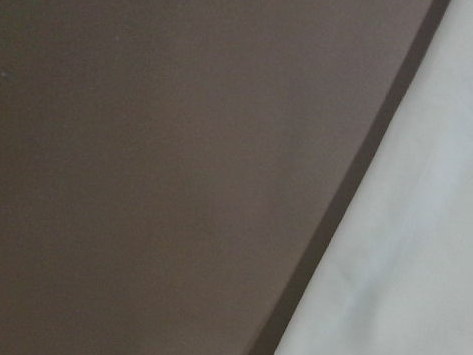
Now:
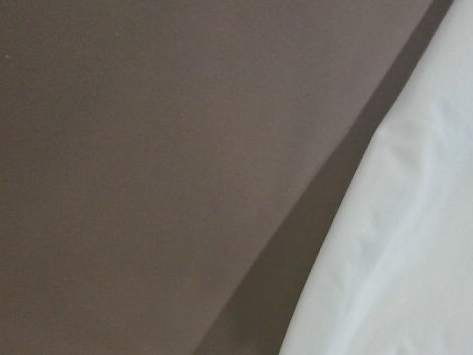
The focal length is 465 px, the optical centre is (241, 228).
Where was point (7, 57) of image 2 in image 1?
[7, 72]
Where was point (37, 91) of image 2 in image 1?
[41, 105]
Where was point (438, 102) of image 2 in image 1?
[457, 78]
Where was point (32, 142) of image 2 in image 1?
[42, 158]
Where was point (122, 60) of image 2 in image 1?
[126, 64]
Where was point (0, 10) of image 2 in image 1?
out of view
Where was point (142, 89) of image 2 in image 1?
[149, 92]
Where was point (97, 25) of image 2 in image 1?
[96, 30]
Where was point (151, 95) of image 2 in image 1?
[159, 98]
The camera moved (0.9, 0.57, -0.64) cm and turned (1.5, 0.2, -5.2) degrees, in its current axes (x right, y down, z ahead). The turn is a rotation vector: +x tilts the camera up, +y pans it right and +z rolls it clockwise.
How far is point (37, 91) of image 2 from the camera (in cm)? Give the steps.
Match in image 1: (41, 105)
Lens distortion: small
Corrected for the turn = (41, 105) rotated by (-1.5, -0.2, 5.2) degrees = (52, 100)
Disparity in x = 52 - 37 = 15 px
Pixels from centre = 52 - 241 = -189 px
Depth = (focal length * move right - pixels from centre * move ahead) / disparity = (465 * 0.9 - (-189) * (-0.64)) / 15 = (418.5 - 120.96) / 15 = 297.54 / 15 = 19.8 cm
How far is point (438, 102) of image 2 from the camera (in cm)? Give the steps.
Match in image 1: (457, 78)
Lens distortion: small
Corrected for the turn = (457, 78) rotated by (-1.5, -0.2, 5.2) degrees = (465, 111)
Disparity in x = 465 - 438 = 27 px
Pixels from centre = 465 - 241 = 224 px
Depth = (focal length * move right - pixels from centre * move ahead) / disparity = (465 * 0.9 - 224 * (-0.64)) / 27 = (418.5 - (-143.36)) / 27 = 561.86 / 27 = 20.8 cm
